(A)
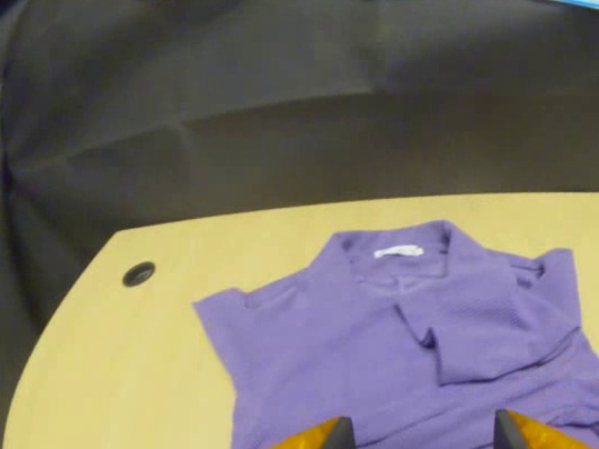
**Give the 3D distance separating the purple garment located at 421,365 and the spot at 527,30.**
19.2 inches

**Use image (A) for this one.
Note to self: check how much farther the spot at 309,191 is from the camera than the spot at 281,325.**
9.3 inches

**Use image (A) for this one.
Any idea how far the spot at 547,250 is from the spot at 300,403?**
13.4 inches

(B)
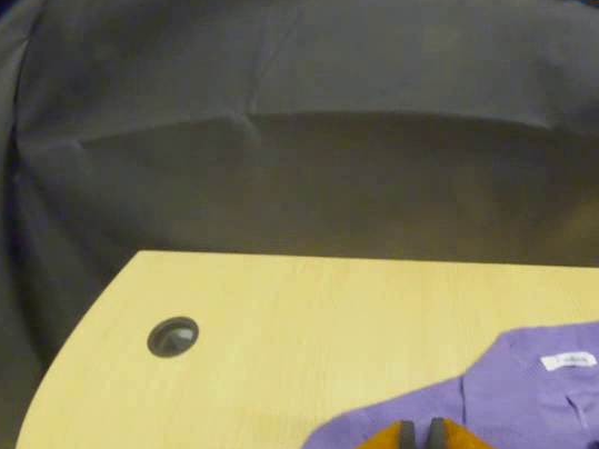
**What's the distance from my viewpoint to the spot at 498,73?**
10.4 inches

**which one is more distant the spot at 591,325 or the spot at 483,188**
The spot at 483,188

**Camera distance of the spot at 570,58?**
9.0 inches

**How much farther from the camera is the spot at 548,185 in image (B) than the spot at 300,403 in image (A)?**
2.7 inches

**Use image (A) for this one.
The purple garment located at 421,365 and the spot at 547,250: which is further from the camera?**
The spot at 547,250

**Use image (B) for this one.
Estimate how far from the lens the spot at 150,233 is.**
20.5 inches

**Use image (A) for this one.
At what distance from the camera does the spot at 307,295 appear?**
13.5 inches

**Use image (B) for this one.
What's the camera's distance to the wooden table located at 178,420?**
9.4 inches

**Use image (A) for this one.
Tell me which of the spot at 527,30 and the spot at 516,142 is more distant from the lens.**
The spot at 516,142

